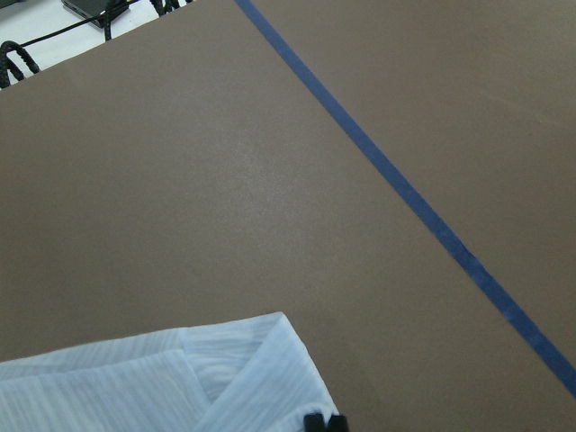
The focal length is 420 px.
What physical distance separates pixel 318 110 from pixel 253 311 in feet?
0.458

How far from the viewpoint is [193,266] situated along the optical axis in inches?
9.17

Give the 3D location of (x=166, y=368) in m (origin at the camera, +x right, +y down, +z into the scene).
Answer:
(-0.061, 0.077, 0.208)

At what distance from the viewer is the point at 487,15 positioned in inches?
12.20

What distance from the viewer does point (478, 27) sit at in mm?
305

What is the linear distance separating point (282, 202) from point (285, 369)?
0.315 feet

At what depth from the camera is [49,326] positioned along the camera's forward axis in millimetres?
222

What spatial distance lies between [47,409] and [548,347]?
9.80 inches

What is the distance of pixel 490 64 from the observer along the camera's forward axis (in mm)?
288

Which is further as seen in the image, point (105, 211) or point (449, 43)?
point (449, 43)

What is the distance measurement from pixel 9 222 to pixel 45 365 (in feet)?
0.308

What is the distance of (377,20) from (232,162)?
0.160 metres

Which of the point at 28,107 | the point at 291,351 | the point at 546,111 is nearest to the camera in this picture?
the point at 291,351

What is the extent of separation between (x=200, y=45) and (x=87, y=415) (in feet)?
0.820

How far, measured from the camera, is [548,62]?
0.287 m

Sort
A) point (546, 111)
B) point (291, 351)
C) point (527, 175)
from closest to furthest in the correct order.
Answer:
point (291, 351) < point (527, 175) < point (546, 111)

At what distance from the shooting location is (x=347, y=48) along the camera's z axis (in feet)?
0.989

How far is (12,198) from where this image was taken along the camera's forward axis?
0.849 ft

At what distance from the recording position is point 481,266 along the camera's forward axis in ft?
0.741

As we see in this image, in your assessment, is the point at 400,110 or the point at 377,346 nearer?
the point at 377,346

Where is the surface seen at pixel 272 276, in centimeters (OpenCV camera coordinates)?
(-0.9, 3.4, 22.8)

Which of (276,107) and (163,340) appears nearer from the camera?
(163,340)

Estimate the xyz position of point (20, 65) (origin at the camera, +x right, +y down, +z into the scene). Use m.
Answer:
(-0.247, -0.137, 0.380)
